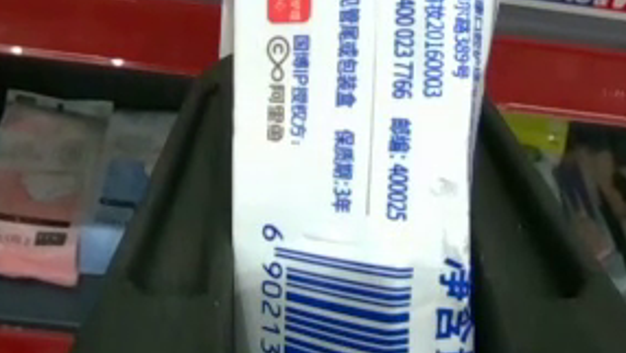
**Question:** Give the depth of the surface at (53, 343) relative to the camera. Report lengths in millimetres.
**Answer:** Around 674 millimetres.

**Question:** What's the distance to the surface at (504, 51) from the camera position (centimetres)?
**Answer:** Around 38 centimetres.

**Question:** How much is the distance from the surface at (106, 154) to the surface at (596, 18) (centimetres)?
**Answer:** Around 52 centimetres.

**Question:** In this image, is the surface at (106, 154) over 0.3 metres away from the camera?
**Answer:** Yes.

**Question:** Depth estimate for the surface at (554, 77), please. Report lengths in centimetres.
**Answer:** Around 39 centimetres.

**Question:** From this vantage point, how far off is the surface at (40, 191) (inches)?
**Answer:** Around 28 inches.

